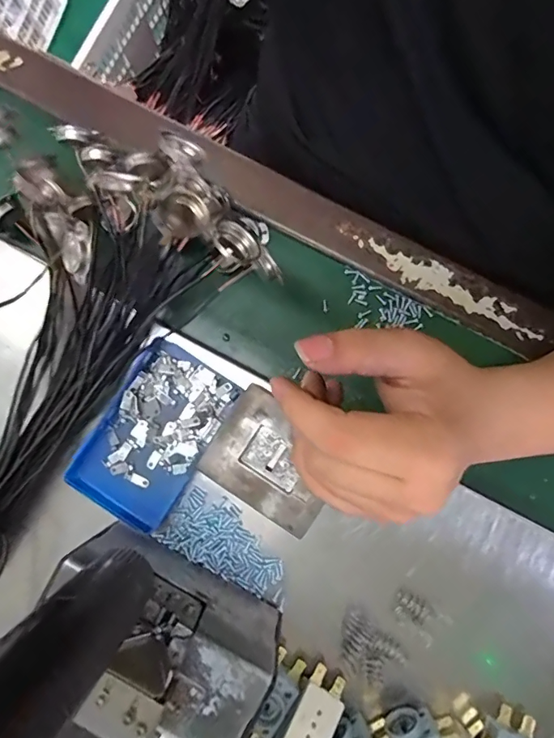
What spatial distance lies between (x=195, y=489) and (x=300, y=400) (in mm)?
142

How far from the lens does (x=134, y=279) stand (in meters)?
0.315

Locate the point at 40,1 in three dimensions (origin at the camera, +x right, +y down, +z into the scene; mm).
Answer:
(-587, -912, 1140)

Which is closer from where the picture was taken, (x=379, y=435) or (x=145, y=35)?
(x=379, y=435)

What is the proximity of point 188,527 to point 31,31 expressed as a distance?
1385 mm

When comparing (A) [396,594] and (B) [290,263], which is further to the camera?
(B) [290,263]

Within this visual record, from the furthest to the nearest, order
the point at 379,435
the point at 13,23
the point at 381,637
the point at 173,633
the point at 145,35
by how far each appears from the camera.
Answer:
the point at 13,23 → the point at 145,35 → the point at 381,637 → the point at 173,633 → the point at 379,435

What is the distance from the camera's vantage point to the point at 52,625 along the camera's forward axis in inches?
6.21

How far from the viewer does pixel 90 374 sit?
31.3 cm

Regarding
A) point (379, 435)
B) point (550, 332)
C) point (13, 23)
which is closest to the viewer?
point (379, 435)

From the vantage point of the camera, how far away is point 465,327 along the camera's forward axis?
0.330 m

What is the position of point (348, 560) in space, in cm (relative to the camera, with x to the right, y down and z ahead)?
(5.1, 13.5, 32.5)

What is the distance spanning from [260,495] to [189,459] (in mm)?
56

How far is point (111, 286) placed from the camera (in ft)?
1.023

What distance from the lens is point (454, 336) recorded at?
332mm

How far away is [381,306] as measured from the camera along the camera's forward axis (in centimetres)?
33.3

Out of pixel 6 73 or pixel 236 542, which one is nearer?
pixel 236 542

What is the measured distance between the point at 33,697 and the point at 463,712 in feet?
0.936

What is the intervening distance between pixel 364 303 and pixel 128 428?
7.38 inches

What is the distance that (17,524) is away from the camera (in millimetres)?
306

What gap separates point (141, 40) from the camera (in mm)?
972

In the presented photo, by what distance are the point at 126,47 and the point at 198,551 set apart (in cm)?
104.6

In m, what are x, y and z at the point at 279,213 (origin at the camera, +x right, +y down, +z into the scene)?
(0.001, -0.114, 0.336)
